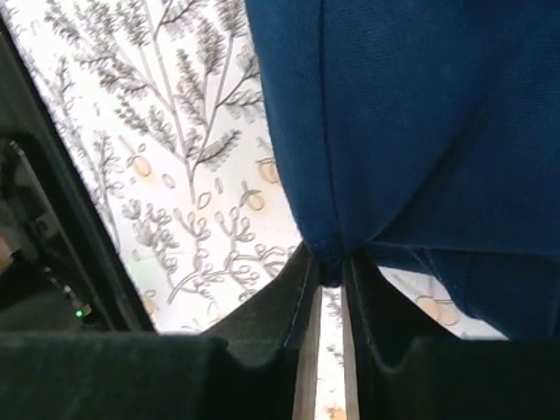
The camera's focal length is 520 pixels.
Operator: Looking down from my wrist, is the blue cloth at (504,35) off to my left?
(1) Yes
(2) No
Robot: (2) No
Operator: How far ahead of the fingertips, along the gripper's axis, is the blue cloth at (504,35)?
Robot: 0.5 centimeters
